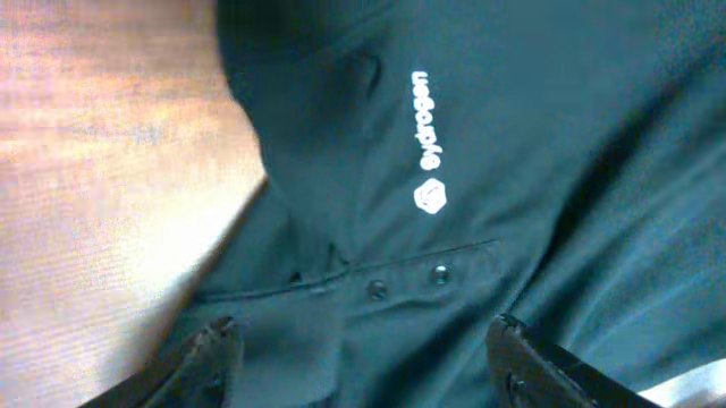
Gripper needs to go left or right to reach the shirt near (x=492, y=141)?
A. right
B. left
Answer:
A.
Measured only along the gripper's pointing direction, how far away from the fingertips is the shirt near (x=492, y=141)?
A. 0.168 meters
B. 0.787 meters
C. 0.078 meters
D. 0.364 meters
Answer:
A.
